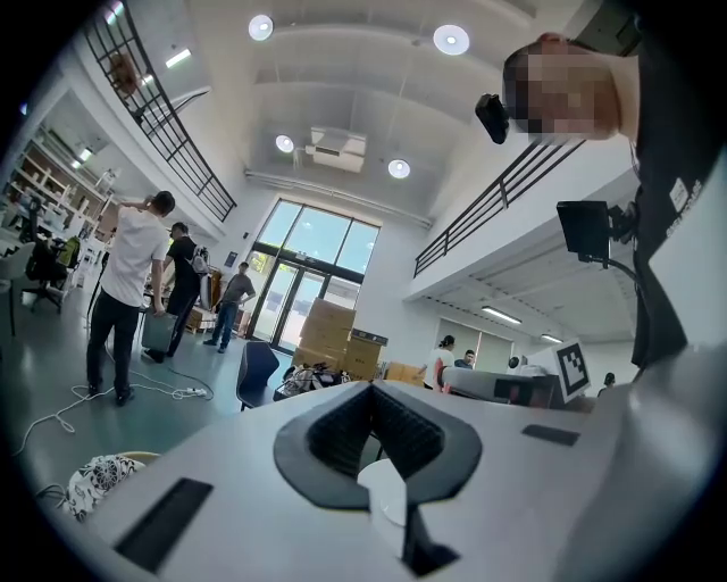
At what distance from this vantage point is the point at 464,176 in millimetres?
3355

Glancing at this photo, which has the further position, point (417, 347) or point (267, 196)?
point (267, 196)

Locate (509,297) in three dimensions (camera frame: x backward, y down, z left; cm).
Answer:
(-269.6, 9.6, -273.1)

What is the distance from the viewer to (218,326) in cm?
264.6

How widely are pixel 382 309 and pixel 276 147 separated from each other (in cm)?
582.0

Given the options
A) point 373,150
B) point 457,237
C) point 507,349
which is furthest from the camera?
point 507,349

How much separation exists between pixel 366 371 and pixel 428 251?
10.163ft

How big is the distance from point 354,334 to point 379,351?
529 mm

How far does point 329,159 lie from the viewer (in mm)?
3988

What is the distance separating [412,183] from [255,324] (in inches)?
234.00

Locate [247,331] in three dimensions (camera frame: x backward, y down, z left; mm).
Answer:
(-4041, 1062, 3205)

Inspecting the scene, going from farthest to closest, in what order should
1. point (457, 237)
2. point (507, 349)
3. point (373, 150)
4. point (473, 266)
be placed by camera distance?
point (507, 349), point (373, 150), point (457, 237), point (473, 266)

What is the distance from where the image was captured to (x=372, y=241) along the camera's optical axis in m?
4.936

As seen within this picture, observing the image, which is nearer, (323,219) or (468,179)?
(468,179)

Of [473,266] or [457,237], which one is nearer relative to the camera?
[473,266]

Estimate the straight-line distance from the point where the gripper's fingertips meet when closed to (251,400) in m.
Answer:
1.372

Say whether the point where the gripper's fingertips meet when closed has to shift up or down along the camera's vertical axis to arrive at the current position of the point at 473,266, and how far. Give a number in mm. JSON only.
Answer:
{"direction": "up", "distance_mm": 393}

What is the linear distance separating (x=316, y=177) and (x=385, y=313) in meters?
4.518

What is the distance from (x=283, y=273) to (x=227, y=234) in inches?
90.67

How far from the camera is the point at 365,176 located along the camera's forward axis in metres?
4.606

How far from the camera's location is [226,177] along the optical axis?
12.177 ft

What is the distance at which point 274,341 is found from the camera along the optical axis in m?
4.100

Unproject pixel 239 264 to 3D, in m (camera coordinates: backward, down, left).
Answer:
(-4.191, -0.793, 3.588)

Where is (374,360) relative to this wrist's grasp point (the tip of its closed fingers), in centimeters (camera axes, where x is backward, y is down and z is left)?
(-270.1, 112.5, -14.1)

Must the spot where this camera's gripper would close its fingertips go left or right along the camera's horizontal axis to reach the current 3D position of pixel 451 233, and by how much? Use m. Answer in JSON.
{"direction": "right", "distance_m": 1.687}

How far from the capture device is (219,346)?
8.867 ft

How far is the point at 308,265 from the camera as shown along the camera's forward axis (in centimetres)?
463.7
